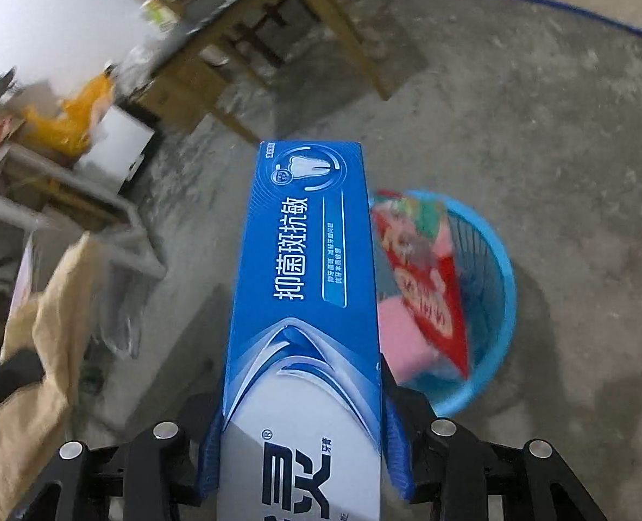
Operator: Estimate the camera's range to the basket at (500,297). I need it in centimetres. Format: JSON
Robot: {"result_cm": 29.3}
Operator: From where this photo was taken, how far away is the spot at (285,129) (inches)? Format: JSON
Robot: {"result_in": 35.1}
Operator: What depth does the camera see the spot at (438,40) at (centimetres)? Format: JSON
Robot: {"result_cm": 69.6}
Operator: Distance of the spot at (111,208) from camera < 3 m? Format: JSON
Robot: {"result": true}
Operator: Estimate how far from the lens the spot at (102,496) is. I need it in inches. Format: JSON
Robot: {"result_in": 2.2}
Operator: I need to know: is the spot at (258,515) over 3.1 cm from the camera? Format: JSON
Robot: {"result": true}
